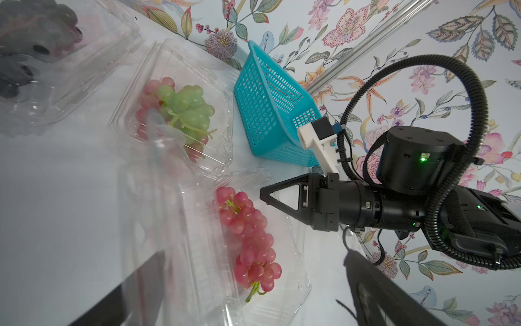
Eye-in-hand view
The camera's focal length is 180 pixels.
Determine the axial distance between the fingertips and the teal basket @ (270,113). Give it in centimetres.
28.5
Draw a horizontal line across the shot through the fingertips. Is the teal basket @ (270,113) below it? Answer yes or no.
No
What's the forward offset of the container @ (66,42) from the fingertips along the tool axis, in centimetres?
16.3
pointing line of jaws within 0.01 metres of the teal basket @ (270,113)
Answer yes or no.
No
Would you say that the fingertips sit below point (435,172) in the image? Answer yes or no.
Yes
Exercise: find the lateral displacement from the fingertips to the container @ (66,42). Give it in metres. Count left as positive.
0.205
